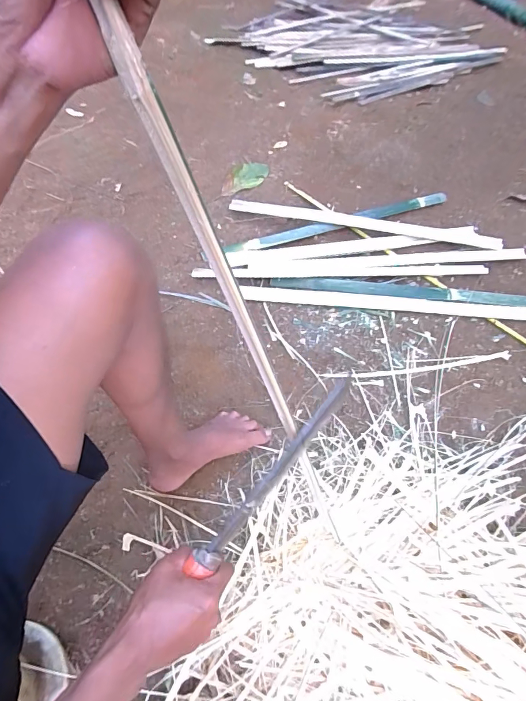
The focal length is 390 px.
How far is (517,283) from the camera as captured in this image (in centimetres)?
99.3

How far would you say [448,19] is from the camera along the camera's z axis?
1.854 metres

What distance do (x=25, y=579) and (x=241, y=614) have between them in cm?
31.4

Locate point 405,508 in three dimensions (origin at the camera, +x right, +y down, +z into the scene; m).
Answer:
(0.240, 0.268, 0.642)

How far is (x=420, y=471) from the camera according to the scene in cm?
68.4

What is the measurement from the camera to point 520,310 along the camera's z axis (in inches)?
36.11

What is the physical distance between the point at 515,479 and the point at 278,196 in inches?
38.10

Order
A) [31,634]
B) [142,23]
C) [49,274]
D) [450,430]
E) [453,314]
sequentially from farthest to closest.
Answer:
[453,314]
[450,430]
[31,634]
[49,274]
[142,23]

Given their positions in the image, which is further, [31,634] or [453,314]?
[453,314]

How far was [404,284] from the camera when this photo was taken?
97.9 cm

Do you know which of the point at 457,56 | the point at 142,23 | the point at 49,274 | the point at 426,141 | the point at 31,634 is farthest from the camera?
the point at 457,56

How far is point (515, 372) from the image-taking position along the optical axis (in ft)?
2.733

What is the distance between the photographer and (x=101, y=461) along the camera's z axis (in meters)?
0.475

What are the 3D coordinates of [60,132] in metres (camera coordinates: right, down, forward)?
(-0.732, -0.785, 1.451)

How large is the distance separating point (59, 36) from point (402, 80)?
1774 mm

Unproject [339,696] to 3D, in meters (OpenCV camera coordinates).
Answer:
(0.101, 0.461, 0.493)

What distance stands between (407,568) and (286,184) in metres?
1.085

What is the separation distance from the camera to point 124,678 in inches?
12.09

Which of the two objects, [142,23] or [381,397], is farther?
[381,397]

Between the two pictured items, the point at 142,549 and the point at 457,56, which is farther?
the point at 457,56

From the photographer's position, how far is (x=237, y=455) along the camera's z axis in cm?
71.8

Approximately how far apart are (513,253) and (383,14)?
5.075 feet

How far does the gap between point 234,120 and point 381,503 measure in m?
1.445
